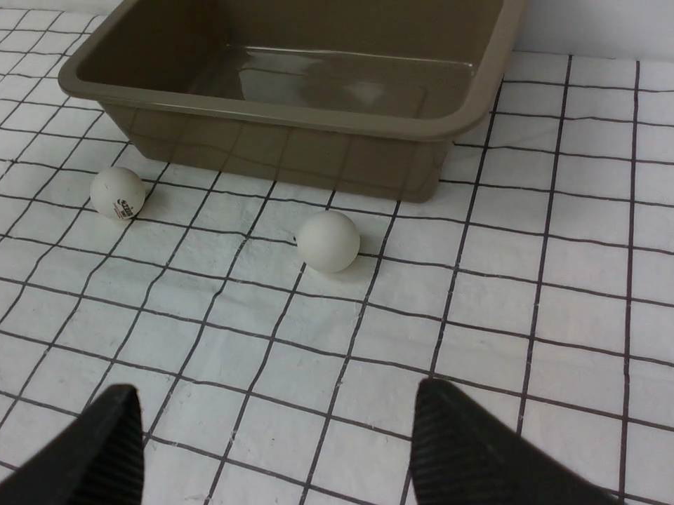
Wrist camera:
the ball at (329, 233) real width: 4 cm
